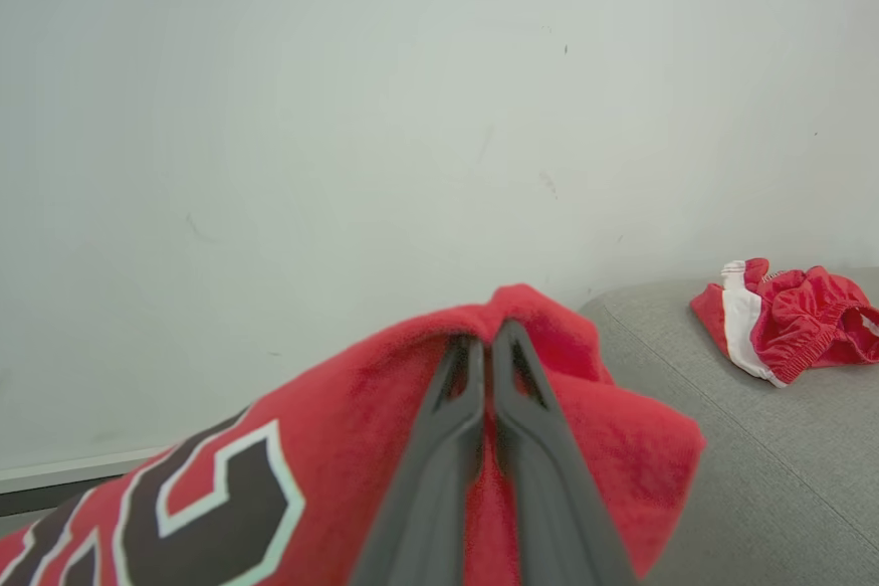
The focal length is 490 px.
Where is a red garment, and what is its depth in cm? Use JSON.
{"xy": [794, 322], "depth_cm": 45.8}
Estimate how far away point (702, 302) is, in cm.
55.9
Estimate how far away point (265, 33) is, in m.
0.45
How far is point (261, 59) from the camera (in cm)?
46.3
